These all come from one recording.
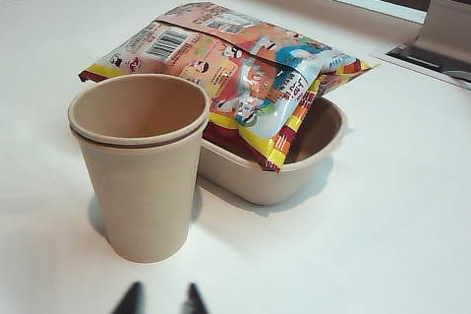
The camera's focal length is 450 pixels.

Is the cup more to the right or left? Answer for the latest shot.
left
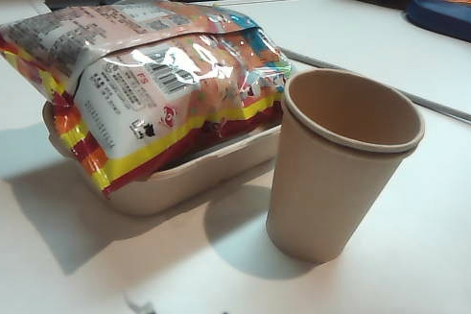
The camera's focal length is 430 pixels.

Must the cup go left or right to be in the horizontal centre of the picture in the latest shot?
left
